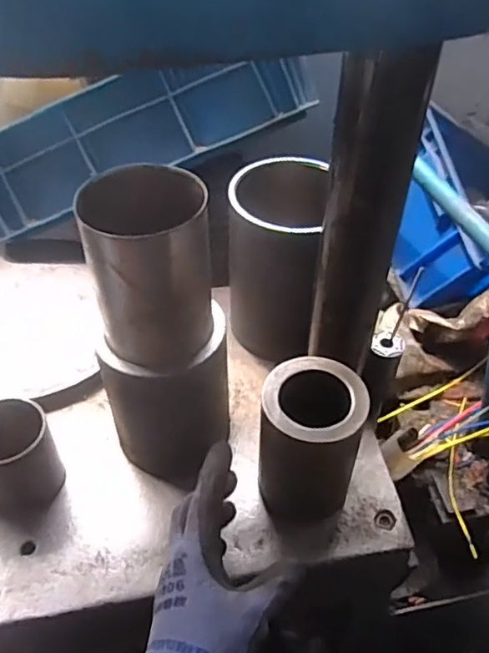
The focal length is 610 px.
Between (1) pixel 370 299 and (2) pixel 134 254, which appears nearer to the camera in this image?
(2) pixel 134 254

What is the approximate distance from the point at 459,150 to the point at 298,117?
1.058ft

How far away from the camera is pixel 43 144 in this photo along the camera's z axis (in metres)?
0.74

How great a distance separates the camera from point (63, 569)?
0.53 metres

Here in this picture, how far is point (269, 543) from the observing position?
0.55m

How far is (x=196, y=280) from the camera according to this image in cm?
47.6

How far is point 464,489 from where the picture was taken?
2.209ft

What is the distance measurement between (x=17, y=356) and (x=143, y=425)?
0.21 metres

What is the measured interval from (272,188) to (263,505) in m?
0.33

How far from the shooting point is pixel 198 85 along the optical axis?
71.4cm

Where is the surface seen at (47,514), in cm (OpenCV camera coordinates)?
(-18.1, 17.4, 56.3)

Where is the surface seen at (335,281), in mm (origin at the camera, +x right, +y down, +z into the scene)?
(81, -39, 536)

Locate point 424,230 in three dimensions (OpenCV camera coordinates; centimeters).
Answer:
(25.8, -13.6, 85.8)

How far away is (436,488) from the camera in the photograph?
681 millimetres

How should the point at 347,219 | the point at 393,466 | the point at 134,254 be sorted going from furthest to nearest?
the point at 393,466 → the point at 347,219 → the point at 134,254

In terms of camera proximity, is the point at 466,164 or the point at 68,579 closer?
the point at 68,579

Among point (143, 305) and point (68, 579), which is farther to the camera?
point (68, 579)

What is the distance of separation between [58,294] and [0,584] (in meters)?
0.34

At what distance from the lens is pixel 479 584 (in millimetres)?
689

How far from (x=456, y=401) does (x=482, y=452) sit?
96 millimetres

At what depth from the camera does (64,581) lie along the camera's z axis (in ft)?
1.71

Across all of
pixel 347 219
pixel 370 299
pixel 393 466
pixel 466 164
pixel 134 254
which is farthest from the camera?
pixel 466 164

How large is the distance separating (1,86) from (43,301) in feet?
1.05
